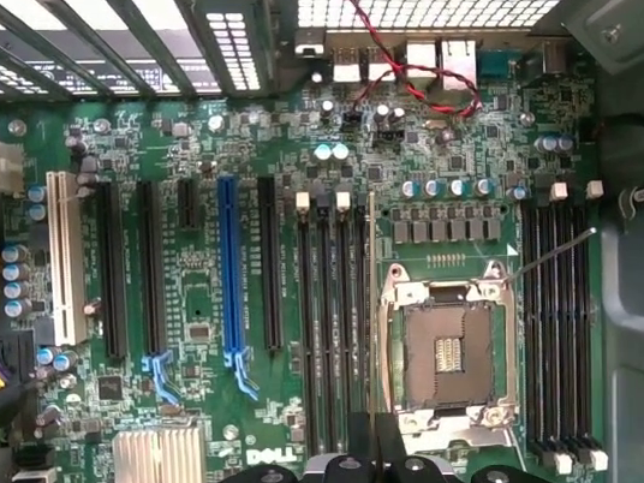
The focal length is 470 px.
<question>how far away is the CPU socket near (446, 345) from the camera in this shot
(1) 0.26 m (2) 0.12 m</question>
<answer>1</answer>
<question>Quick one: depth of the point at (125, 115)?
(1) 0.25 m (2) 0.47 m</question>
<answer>1</answer>
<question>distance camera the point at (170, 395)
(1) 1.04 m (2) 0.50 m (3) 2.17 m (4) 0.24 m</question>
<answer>4</answer>
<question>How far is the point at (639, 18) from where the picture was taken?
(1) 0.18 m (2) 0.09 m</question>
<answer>1</answer>
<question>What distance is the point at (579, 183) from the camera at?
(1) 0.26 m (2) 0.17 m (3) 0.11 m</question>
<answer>1</answer>
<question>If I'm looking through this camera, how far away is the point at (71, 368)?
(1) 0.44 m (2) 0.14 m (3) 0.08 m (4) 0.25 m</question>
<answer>4</answer>
